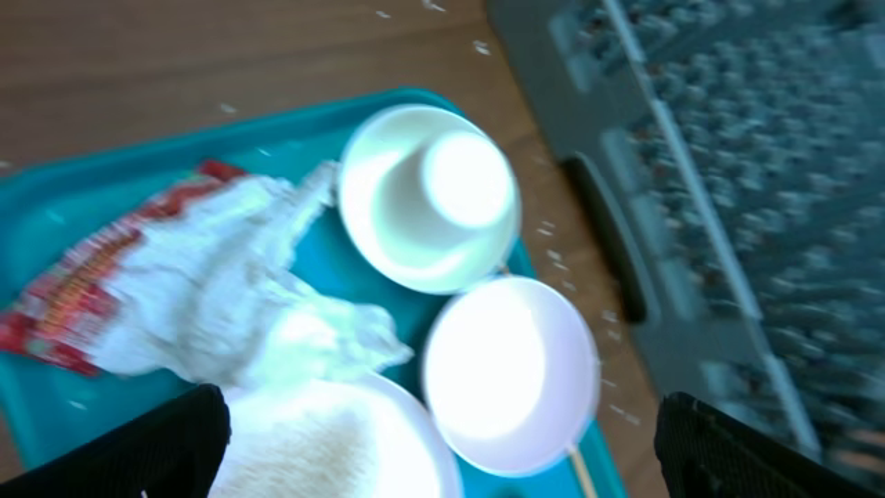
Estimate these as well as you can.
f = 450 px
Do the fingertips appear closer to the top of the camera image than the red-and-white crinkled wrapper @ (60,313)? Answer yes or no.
No.

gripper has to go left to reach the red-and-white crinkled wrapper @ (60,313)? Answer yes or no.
yes

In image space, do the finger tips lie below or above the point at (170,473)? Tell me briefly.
In the image, the finger tips are above the point at (170,473).

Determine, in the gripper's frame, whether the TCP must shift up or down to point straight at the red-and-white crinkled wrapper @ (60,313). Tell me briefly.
You'd move down.

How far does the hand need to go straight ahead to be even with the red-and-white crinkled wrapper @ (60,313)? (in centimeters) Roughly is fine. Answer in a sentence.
The fingertips would come level with the red-and-white crinkled wrapper @ (60,313) after a forward move of 11cm.

